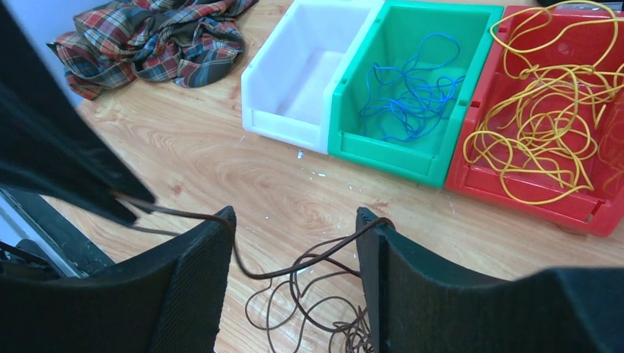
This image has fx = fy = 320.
Tell me the name of whichever is farther from the gripper's fingertips, the white bin located at (283, 121) or the red bin located at (491, 185).
The white bin
Where the white bin located at (283, 121) is the reference, is the green bin located at (390, 157) right or left of it in the photo?
Right
Would moving the gripper ahead by 0.2 m leave its fingertips short of the green bin located at (390, 157)?
No
